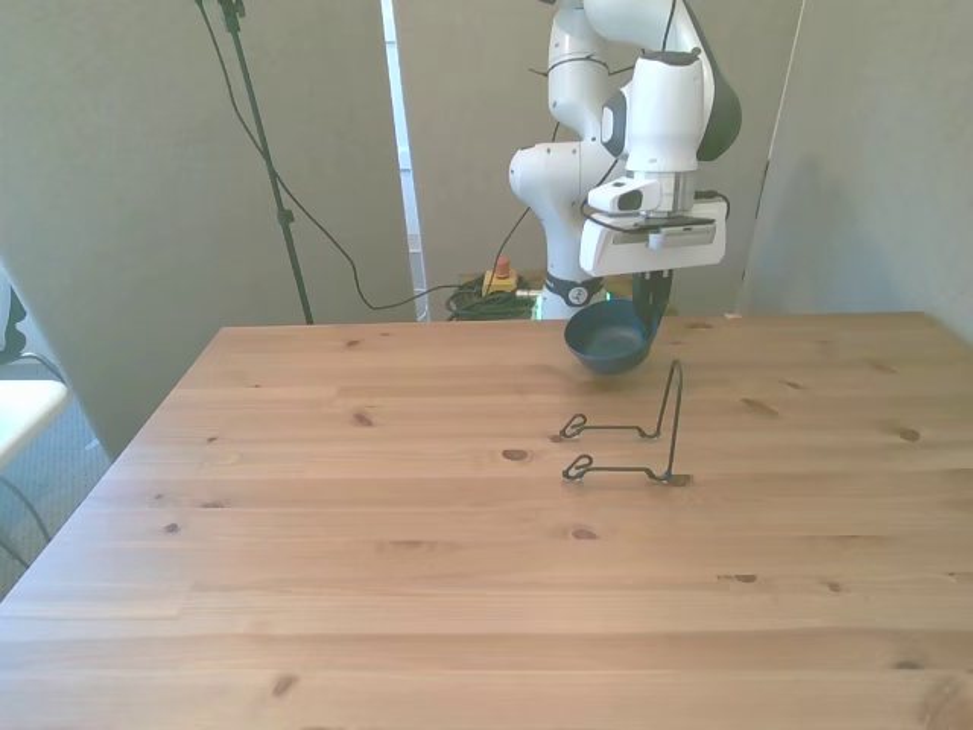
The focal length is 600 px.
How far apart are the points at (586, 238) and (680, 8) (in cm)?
37.0
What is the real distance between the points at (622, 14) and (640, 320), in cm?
42.7
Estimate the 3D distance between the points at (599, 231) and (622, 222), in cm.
3.0
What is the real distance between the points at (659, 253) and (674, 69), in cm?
21.0
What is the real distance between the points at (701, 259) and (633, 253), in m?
0.101
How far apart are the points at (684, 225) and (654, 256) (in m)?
0.053
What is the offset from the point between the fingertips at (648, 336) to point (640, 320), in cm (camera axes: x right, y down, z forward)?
-1.3, -2.2, -1.0
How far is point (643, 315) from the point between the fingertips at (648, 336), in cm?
3.8
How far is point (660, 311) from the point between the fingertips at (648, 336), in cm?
4.2
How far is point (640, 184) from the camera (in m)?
0.715
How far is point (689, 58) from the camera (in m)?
0.665
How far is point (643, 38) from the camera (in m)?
0.854
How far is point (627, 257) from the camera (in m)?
0.750
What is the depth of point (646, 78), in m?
0.676
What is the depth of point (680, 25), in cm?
81.4
